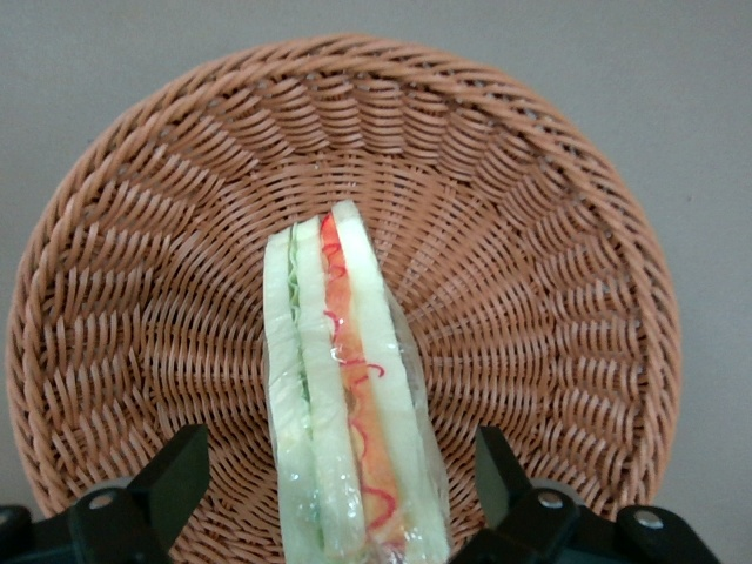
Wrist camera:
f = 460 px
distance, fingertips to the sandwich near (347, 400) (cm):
1.9
